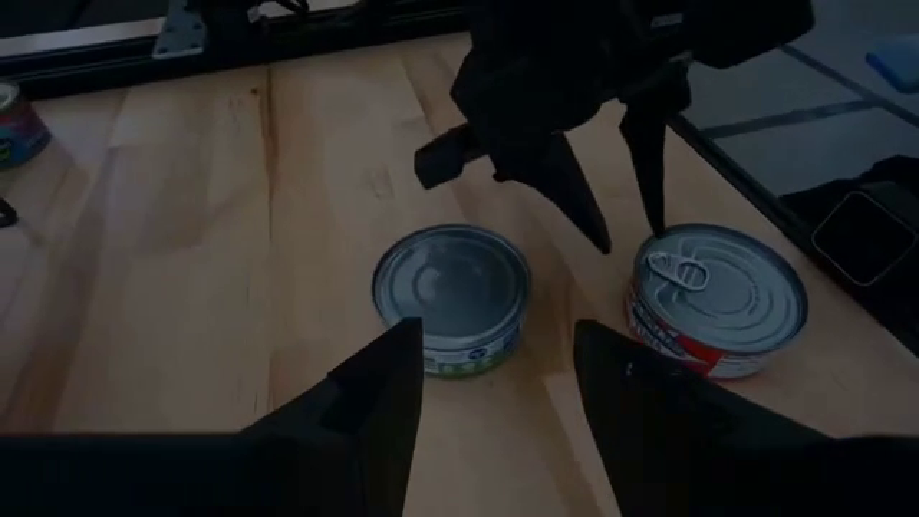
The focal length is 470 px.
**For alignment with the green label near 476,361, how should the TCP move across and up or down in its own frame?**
Left by 0.4cm; down by 7.2cm.

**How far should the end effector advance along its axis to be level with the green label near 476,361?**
Roughly 10.9cm.

